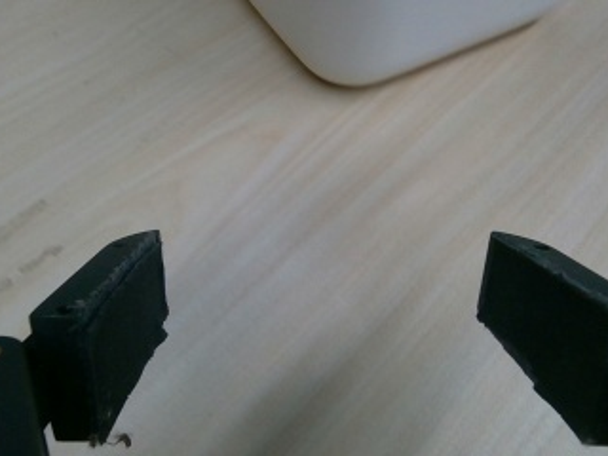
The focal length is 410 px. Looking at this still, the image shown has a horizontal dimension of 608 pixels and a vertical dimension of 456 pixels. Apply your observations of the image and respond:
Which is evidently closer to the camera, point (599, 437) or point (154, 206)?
point (599, 437)

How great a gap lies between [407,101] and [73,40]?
19.9cm

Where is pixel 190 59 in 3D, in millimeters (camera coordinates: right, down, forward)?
(-64, -96, 231)

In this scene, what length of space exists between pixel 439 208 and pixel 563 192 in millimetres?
57

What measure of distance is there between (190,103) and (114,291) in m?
0.165

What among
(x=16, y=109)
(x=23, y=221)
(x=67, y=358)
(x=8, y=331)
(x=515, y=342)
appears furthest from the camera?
(x=16, y=109)

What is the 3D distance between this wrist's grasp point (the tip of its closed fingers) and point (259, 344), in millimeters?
60

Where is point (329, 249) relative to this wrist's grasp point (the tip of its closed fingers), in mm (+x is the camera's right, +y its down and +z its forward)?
(6, 2, 61)

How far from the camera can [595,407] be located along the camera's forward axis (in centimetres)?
6.9

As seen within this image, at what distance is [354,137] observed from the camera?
0.668 ft

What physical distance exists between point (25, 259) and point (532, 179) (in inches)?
8.99

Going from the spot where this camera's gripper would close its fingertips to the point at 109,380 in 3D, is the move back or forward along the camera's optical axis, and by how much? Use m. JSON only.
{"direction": "back", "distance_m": 0.045}

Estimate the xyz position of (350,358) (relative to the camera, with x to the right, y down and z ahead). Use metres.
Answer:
(0.017, 0.048, 0.154)

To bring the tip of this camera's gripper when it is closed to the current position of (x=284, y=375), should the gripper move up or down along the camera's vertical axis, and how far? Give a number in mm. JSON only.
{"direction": "down", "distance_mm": 46}

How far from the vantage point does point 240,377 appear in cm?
15.0

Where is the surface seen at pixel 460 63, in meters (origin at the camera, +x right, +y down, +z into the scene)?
(0.086, -0.090, 0.229)

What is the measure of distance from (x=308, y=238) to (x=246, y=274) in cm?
3.1

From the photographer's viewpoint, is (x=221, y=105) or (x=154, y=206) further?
(x=221, y=105)

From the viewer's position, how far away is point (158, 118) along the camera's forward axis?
0.210 m

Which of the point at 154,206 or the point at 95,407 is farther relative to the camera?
the point at 154,206

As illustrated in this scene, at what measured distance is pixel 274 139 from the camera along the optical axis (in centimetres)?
20.3

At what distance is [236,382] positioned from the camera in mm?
149

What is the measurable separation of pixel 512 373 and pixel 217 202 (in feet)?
0.445

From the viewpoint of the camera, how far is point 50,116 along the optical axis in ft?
0.691

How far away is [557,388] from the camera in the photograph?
0.252ft

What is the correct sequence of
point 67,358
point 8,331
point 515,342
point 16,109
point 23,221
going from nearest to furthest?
point 67,358
point 515,342
point 8,331
point 23,221
point 16,109

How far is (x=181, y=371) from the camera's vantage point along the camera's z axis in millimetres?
151
